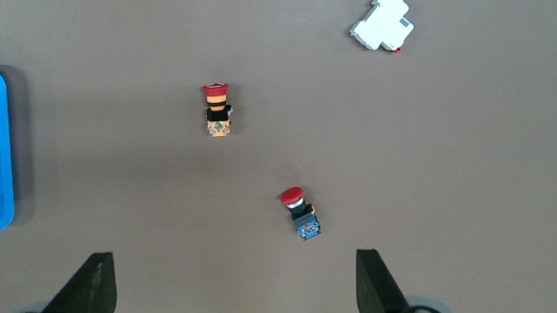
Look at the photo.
Q1. Which half of the photo would you search to find the white plastic block at 383,27, left or right?
A1. right

Q2. Which side should I shove the white plastic block at 383,27 from, left or right, so it slides out of the frame across the more distant side edge?
A2. right

